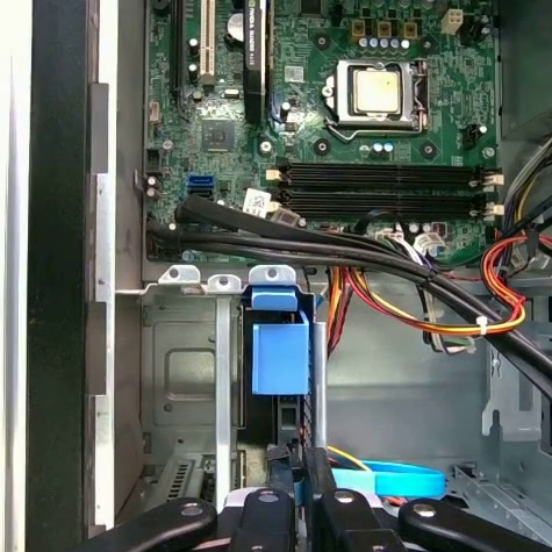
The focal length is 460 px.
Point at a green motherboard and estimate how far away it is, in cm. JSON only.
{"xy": [201, 136], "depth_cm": 31.1}
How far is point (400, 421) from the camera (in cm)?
33.1
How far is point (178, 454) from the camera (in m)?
0.315
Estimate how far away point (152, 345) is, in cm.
31.8
